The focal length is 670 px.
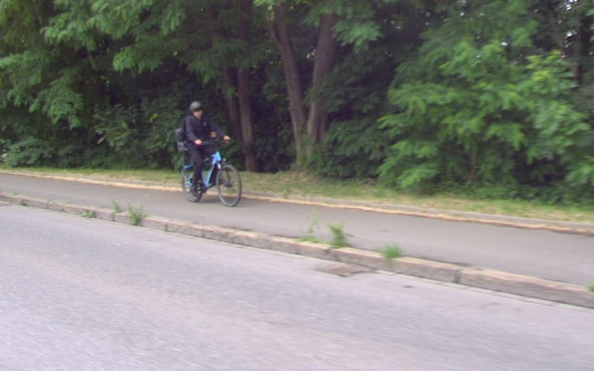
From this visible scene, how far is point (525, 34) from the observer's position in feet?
33.6

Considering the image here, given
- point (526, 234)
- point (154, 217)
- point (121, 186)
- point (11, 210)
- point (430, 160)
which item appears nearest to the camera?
point (526, 234)

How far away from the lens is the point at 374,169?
13.4 metres

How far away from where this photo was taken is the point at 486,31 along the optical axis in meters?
10.9

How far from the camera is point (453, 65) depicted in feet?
33.5

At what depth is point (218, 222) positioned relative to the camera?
35.0 ft

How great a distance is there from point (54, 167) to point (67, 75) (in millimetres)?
4481

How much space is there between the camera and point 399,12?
511 inches

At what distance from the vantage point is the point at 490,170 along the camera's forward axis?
1087 cm

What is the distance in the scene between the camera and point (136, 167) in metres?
21.3

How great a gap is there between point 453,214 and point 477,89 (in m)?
2.21

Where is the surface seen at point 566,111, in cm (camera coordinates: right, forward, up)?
(371, 889, 97)

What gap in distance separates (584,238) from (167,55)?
11185mm

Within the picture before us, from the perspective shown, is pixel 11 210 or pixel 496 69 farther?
pixel 11 210

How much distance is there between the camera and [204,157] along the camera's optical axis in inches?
481

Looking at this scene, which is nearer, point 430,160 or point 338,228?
point 338,228

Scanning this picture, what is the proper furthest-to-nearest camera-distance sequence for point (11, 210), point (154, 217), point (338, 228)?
point (11, 210)
point (154, 217)
point (338, 228)

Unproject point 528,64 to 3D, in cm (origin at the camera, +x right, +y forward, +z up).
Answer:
(395, 1100, 200)

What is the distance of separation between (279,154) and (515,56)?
823 centimetres

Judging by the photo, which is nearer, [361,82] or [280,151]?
[361,82]

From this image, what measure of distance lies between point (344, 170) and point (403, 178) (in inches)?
132

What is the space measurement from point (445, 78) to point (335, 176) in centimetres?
374

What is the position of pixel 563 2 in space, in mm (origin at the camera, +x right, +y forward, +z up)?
(5120, 12242, 3401)
